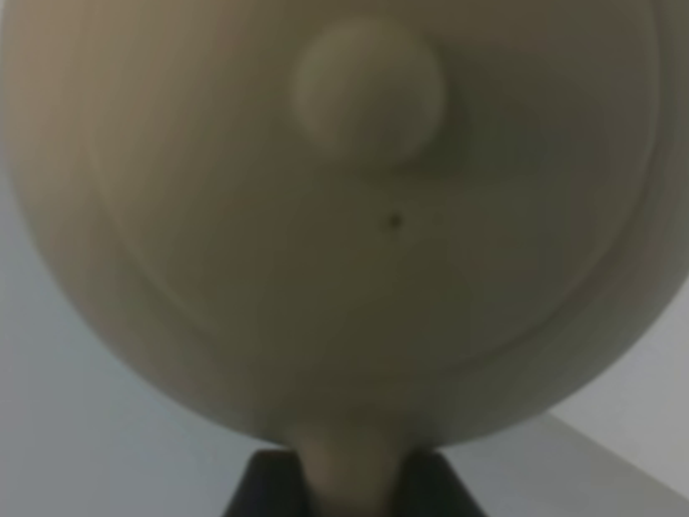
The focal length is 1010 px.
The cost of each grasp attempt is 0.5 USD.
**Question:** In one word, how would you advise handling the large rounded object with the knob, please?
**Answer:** Gently

**Question:** Which lies at the greater depth: the brown teapot at [366, 122] or point [683, 331]?
**Answer:** point [683, 331]

**Question:** Could you estimate how far point [499, 451] is from the camera? Report lengths in millimeters. Number only.
**Answer:** 349

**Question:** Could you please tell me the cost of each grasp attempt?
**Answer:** Each grasp attempt costs 0.5 USD.

**Question:** Can you tell how far point [276, 261] is from the camera? Report lengths in millimeters. Number only.
**Answer:** 93

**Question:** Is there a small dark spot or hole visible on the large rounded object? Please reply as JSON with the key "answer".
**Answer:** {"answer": "yes"}

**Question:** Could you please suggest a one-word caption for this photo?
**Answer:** Closeup

